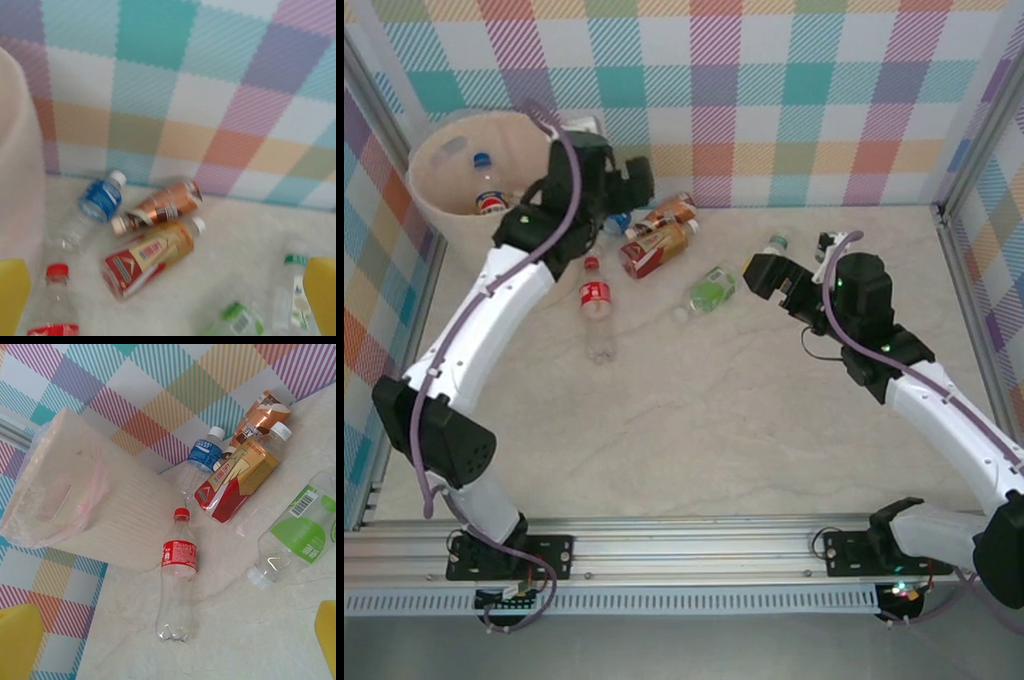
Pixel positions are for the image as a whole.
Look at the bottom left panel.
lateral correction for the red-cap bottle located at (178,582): right 0.2 in
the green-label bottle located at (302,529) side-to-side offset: right 5.7 in
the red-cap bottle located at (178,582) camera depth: 18.9 in
